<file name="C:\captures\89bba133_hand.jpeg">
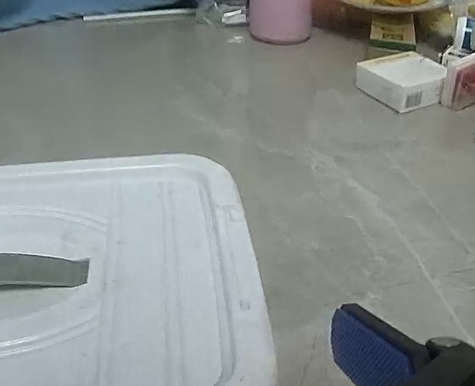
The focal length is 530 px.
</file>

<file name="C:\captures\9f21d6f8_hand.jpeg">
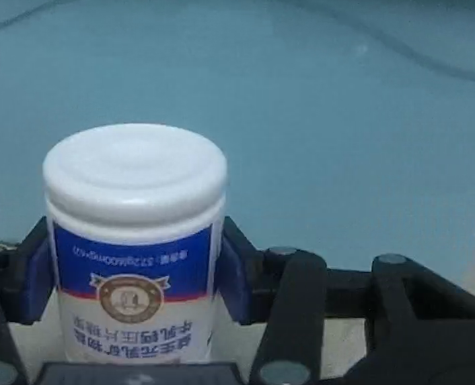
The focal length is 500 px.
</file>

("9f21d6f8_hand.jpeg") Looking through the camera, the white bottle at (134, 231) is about 9.8cm away.
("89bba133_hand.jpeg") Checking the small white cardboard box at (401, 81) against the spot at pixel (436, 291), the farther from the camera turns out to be the small white cardboard box at (401, 81).
